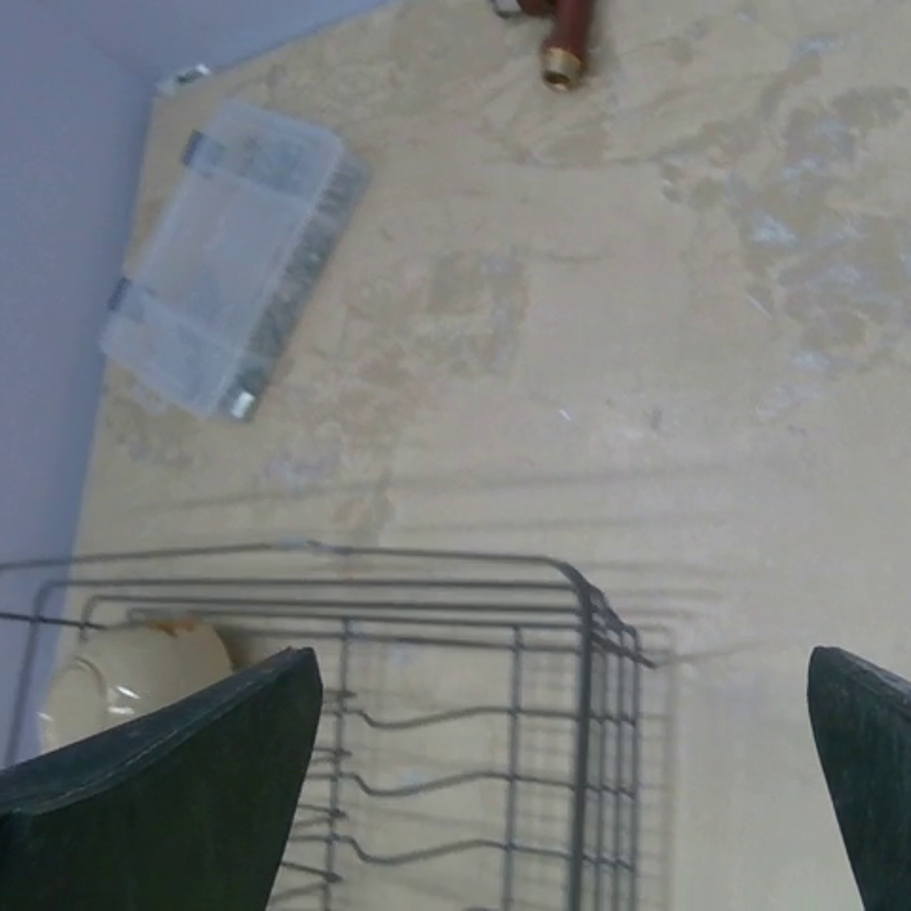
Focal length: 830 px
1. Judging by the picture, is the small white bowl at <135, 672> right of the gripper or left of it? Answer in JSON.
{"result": "left"}
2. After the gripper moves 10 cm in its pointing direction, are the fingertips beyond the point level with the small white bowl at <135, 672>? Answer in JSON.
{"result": false}
